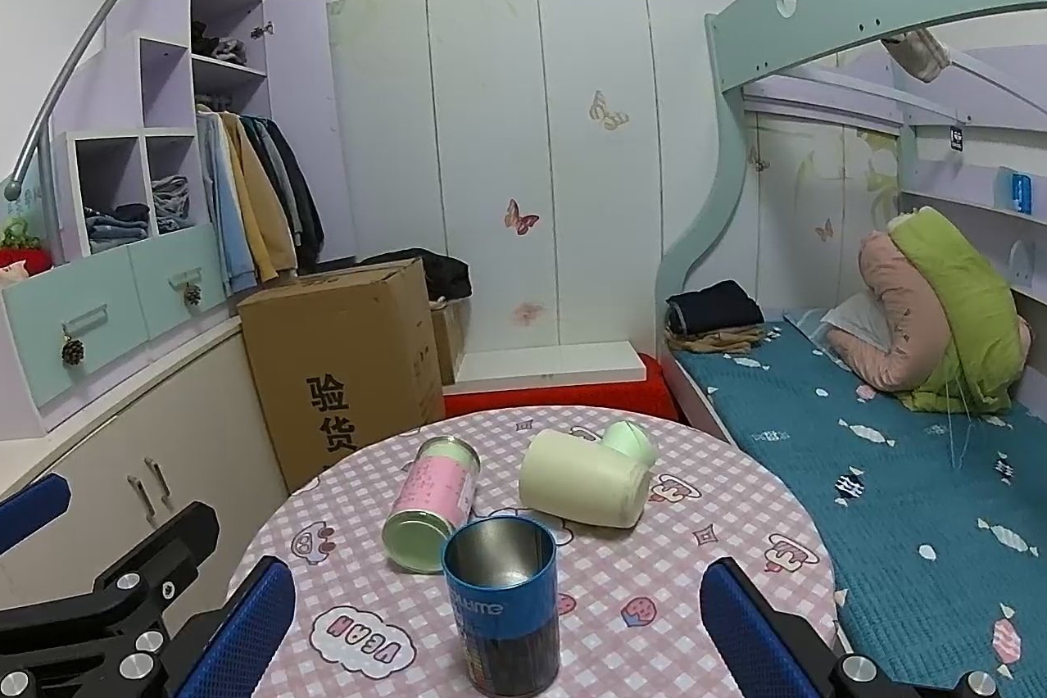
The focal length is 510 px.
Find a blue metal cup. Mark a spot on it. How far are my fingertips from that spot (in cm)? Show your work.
Where the fingertips would meet: pixel (496, 560), depth ≈ 12.9 cm
Blue metal cup: pixel (500, 562), depth ≈ 30.1 cm
Ahead = object depth - fingertip depth = 30.1 - 12.9 = 17.2 cm
Right of the fingertips ≈ 0.4 cm
Down from the fingertips ≈ 5.0 cm
Distance = √(ahead² + right² + down²) = √(17.2² + 0.4² + 5.0²) = 17.9 cm
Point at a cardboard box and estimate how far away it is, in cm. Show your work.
Position in the image: (450, 315)
Edge pixels: (449, 301), (456, 372)
Apparent size = √((456 - 449)² + (372 - 301)²) = 71 px
Actual size ≈ 24.1 cm
Distance = focal length × actual size / apparent size = 510 × 24.1 / 71 = 173.1 cm
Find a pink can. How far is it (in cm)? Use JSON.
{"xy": [432, 507], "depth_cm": 40.6}
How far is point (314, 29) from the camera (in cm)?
132.6
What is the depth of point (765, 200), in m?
1.556
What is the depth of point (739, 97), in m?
1.369
